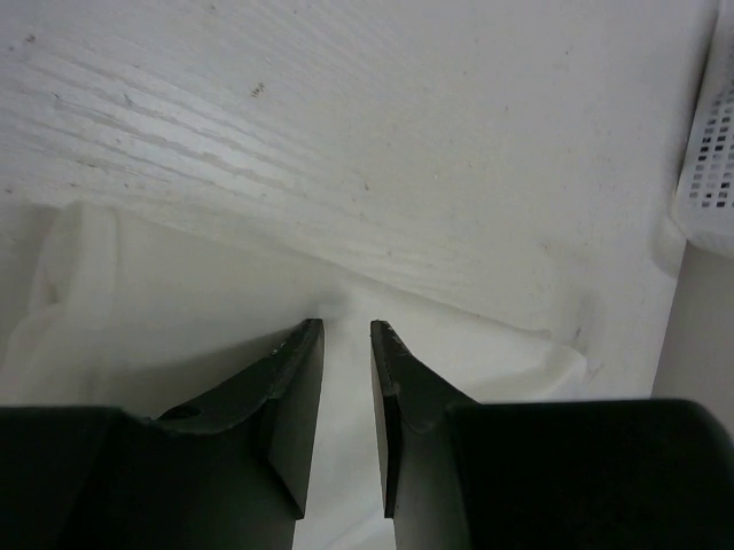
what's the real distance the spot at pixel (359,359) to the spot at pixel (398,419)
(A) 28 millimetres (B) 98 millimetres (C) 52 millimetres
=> (B)
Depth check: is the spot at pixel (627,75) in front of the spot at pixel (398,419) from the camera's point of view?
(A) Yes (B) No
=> (B)
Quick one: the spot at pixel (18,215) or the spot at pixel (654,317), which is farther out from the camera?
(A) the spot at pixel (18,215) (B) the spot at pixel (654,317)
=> (B)
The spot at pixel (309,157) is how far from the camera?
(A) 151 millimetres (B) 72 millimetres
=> (A)
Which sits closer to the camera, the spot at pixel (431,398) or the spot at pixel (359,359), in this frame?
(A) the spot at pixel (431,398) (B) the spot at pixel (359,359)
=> (A)
